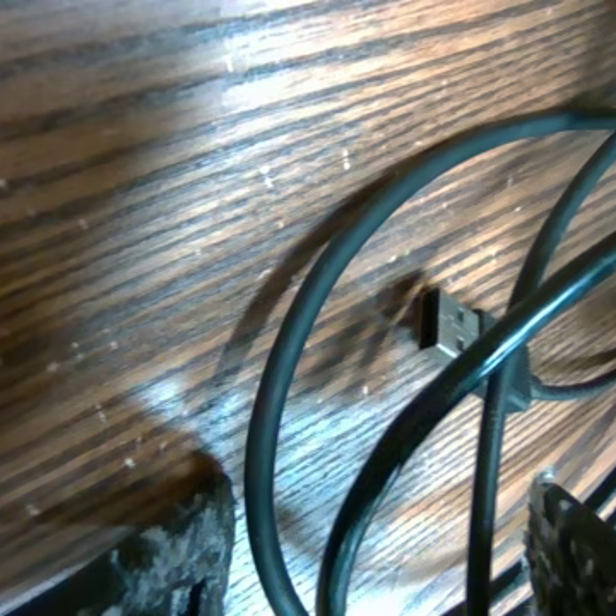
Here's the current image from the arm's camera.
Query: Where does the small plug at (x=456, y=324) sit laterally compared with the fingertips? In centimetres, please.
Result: Right 1.4 cm.
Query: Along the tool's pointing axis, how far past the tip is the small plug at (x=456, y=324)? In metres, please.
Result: 0.025 m.
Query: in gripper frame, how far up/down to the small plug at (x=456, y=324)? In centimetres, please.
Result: Up 2.2 cm.
